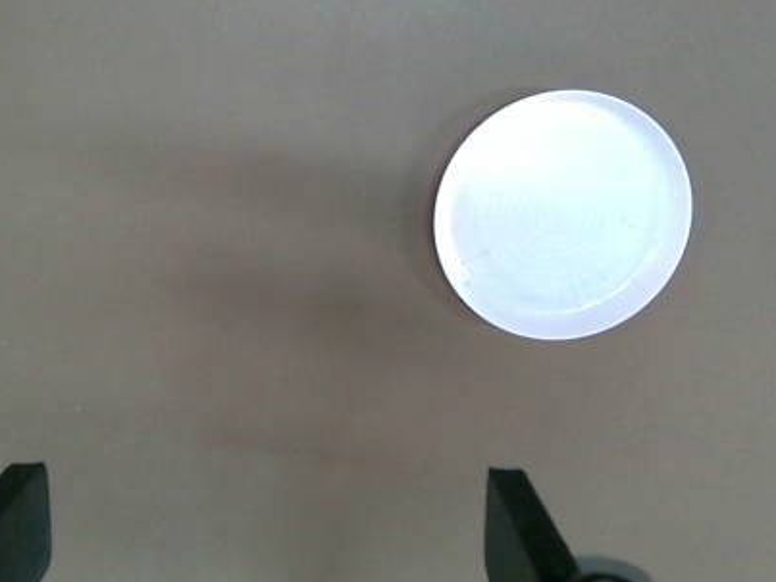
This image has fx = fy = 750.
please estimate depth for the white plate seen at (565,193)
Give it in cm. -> 54.5cm
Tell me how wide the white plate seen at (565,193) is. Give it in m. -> 0.186m
